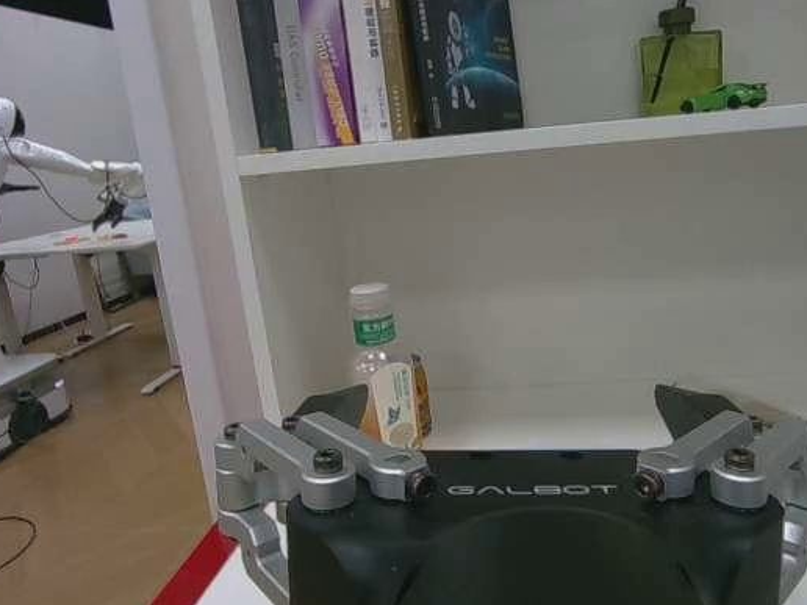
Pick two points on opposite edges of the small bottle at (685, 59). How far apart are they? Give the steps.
Real span ≈ 8.8 cm
Edge pixels: (642, 61), (722, 59)
Span in the image = √((722 − 642)² + (61 − 59)²) = 80 px
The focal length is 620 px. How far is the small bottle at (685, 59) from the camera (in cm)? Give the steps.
Depth = focal length × real span ÷ span in the image = 620 × 8.8 ÷ 80 = 68.2 cm
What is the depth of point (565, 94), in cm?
75.4
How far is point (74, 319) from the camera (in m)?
4.415
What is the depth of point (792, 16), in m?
0.712
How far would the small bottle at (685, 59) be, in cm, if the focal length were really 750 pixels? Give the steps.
Depth = focal length × real span ÷ span in the image = 750 × 8.8 ÷ 80 = 82.5 cm
